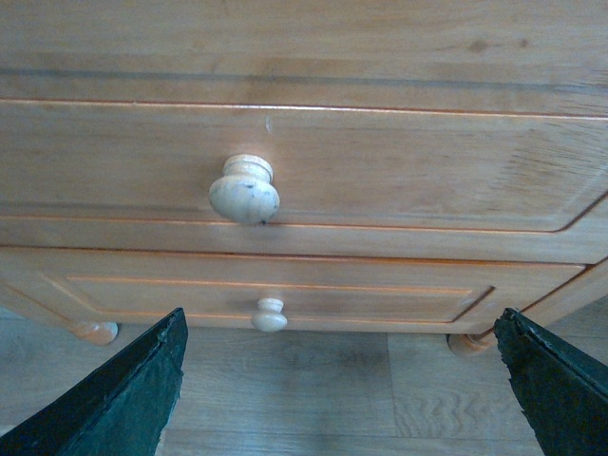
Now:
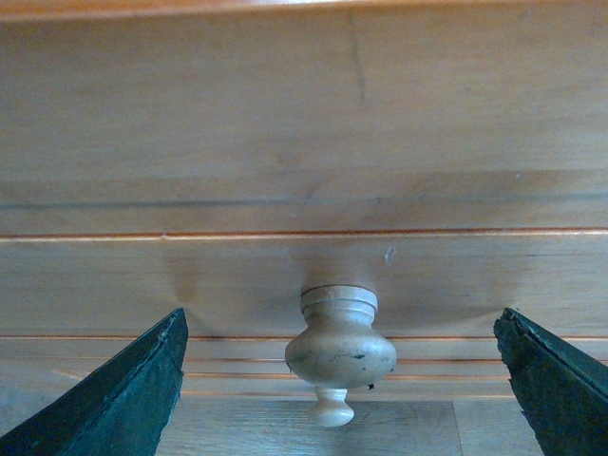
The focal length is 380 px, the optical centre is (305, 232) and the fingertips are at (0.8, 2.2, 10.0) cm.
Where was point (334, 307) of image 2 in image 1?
[242, 166]
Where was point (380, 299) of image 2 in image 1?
[274, 170]
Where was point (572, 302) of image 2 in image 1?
[403, 179]
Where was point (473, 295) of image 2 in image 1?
[334, 169]
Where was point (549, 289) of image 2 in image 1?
[377, 164]
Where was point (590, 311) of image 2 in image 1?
[415, 191]
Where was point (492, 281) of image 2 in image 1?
[339, 154]
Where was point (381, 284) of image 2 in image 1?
[271, 154]
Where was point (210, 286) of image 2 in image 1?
[165, 152]
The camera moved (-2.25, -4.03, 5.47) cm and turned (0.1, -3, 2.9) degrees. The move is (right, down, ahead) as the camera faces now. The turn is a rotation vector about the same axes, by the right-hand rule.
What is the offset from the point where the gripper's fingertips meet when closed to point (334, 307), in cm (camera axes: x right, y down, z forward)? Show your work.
In image 1: (242, 166)
Lens distortion: small
With the camera's turn undone = (242, 166) rotated by (-0.1, 3, -2.9) degrees = (259, 170)
Parallax in y = 170 - 307 = -137 px
Pixels from centre = 170 - 232 = -62 px
Depth = (focal length * move down - pixels from centre * move ahead) / parallax = (380 * (-4.03) - (-62) * 5.47) / (-137) = (-1531.4 - (-339.14)) / (-137) = -1192.26 / (-137) = 8.7 cm
Right of the camera = (x - centre x) * depth / focal length = (334 - 305) * 8.7 / 380 = 0.7 cm
Down from the camera = (y - centre y) * depth / focal length = (307 - 232) * 8.7 / 380 = 1.7 cm
From the fingertips = (right, down, depth) - fingertips = (0.7, 1.7, 8.7) - (0.8, 2.2, 10.0) = (-0.1, -0.5, -1.3) cm
If I closed now, would that point be between the fingertips? maybe
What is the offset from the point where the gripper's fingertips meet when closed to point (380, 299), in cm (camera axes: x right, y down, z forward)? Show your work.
In image 1: (274, 170)
Lens distortion: small
With the camera's turn undone = (274, 170) rotated by (-0.1, 3, -2.9) degrees = (291, 172)
Parallax in y = 172 - 299 = -127 px
Pixels from centre = 172 - 232 = -60 px
Depth = (focal length * move down - pixels from centre * move ahead) / parallax = (380 * (-4.03) - (-60) * 5.47) / (-127) = (-1531.4 - (-328.2)) / (-127) = -1203.2 / (-127) = 9.5 cm
Right of the camera = (x - centre x) * depth / focal length = (380 - 305) * 9.5 / 380 = 1.9 cm
Down from the camera = (y - centre y) * depth / focal length = (299 - 232) * 9.5 / 380 = 1.7 cm
From the fingertips = (right, down, depth) - fingertips = (1.9, 1.7, 9.5) - (0.8, 2.2, 10.0) = (1.1, -0.5, -0.5) cm
If I closed now, would that point be between the fingertips? yes
